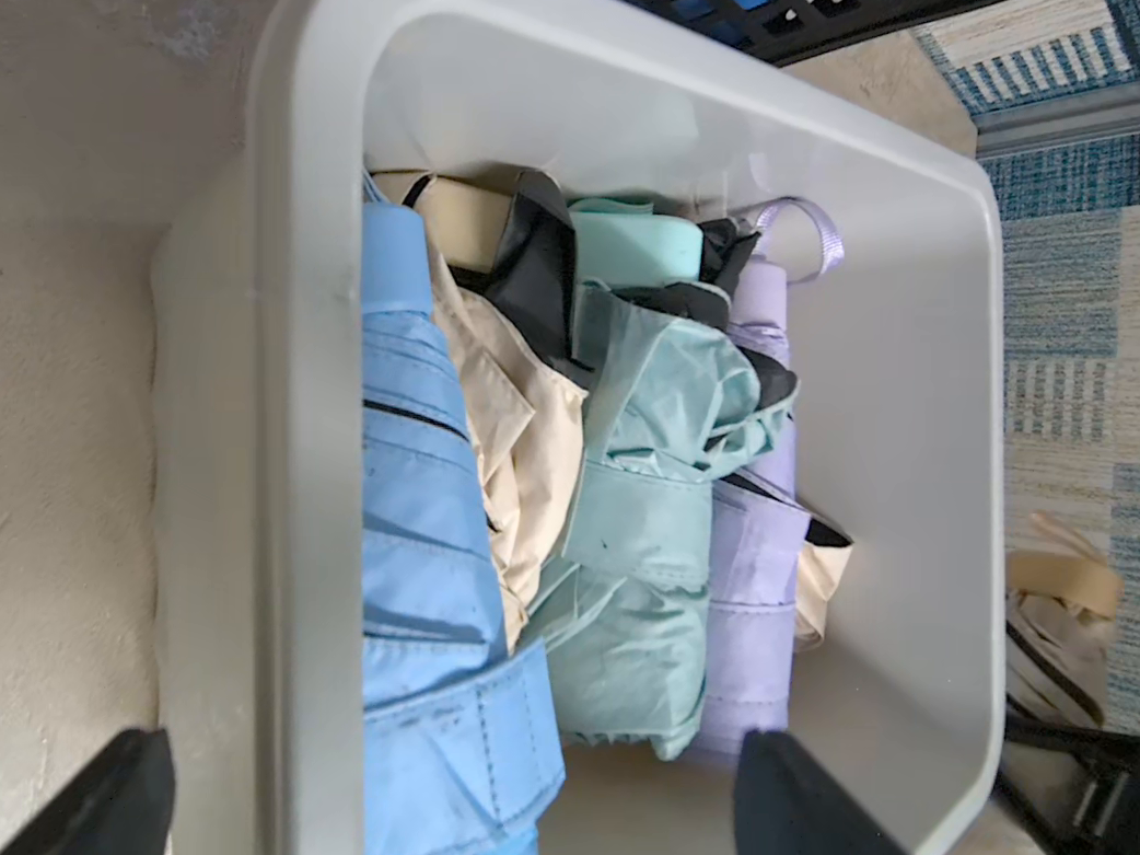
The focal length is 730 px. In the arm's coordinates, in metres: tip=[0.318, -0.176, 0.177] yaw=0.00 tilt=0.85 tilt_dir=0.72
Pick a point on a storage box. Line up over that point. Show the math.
Storage box: pixel (440, 56)
Going straight down, the gripper lands at: (111, 558)
Gap right in the picture ~ 0.016 m
Gap up in the picture ~ 0.100 m
Picture right, in the arm's axes = (cos(yaw), sin(yaw)) = (cos(0.00), sin(0.00)) = (1.000, 0.000)
Picture up, in the arm's axes = (-sin(yaw), cos(yaw)) = (0.000, 1.000)
Move = gap right * picture right + gap up * picture up = 0.016 * (1.000, 0.000) + 0.100 * (0.000, 1.000) = (0.016, 0.100) m
Target = tip + move = (0.318, -0.176) + (0.016, 0.100) = (0.334, -0.076) m
Distance to move = sqrt(0.016**2 + 0.100**2) = 0.101 m
Lined up before moving (within 0.02 m)? 0.101 >= 0.02, so no
